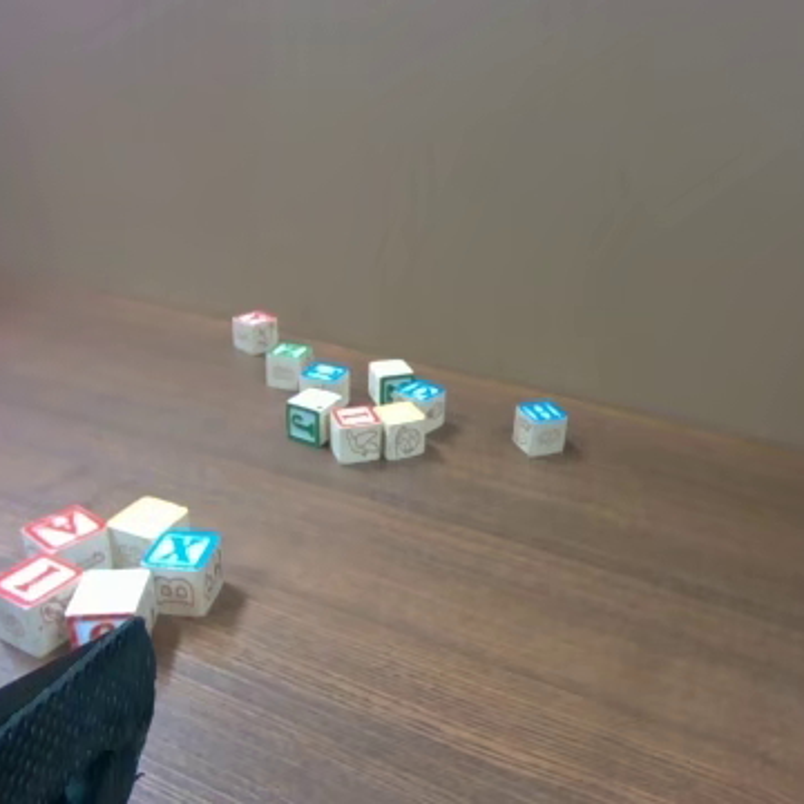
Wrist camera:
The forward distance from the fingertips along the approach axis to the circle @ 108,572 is 7.8 in.
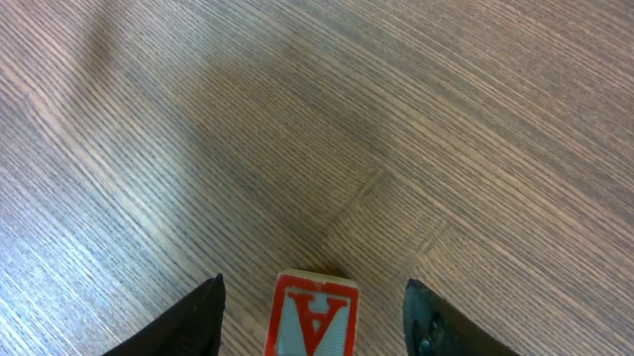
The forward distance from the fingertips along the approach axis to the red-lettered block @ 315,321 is 0.3 in.
